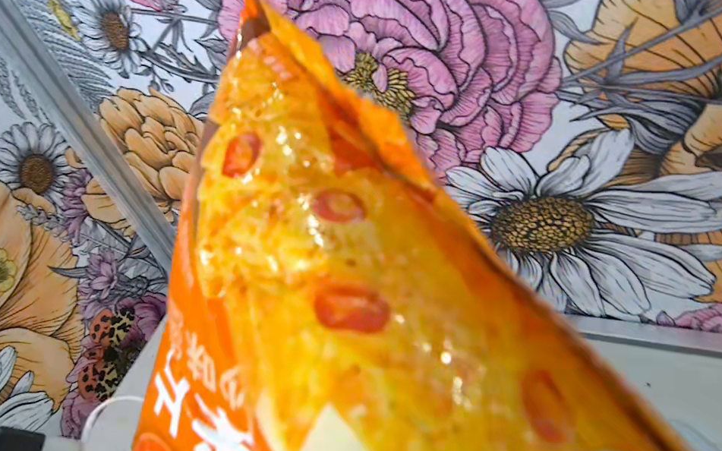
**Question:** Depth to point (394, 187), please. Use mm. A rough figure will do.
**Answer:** 83

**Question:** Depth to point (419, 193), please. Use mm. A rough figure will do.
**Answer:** 84

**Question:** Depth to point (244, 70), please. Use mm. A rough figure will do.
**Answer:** 96

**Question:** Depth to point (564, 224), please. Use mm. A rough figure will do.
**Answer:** 566

